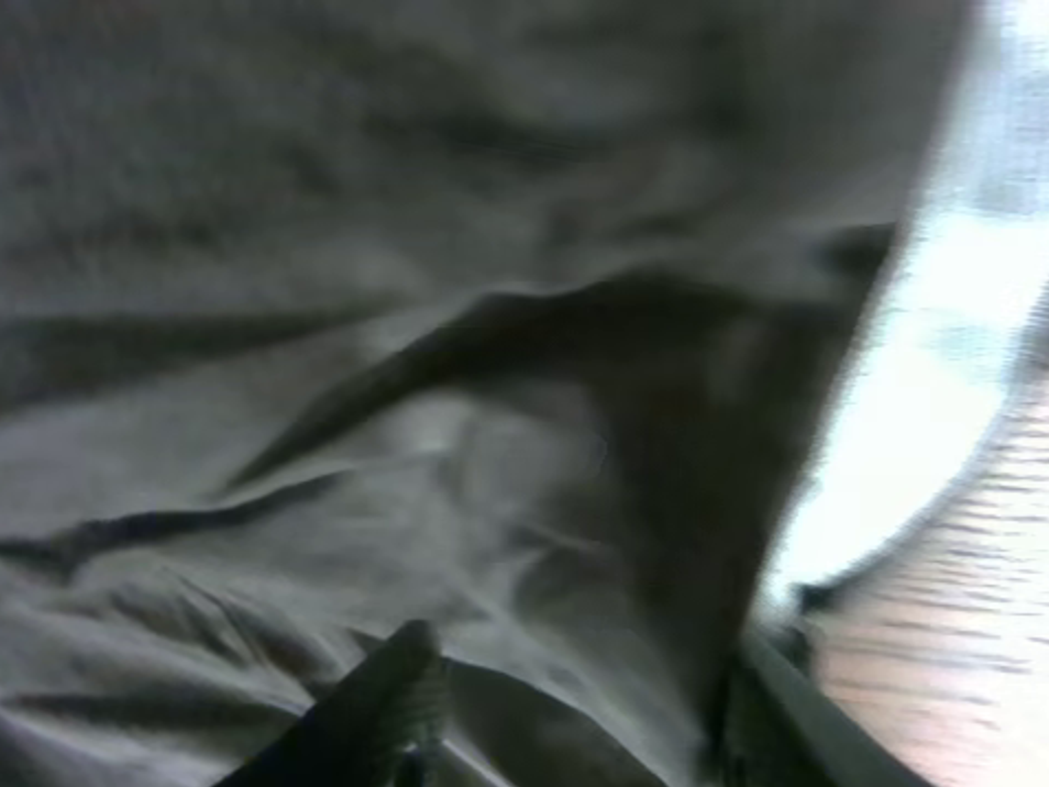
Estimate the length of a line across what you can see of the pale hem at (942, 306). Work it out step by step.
Real span: about 2.3 cm
Endpoints: (878, 282), (1034, 342)
Span in pixels = sqrt((1034 - 878)^2 + (342 - 282)^2) = 167 px
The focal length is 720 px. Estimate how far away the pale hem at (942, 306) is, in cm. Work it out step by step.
Depth = focal length * real span / span in pixels = 720 * 2.3 / 167 = 9.9 cm
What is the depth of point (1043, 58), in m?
0.082
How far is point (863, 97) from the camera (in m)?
0.089
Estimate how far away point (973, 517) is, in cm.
11.4
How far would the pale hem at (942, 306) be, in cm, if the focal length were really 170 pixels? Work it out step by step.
Depth = focal length * real span / span in pixels = 170 * 2.3 / 167 = 2.3 cm
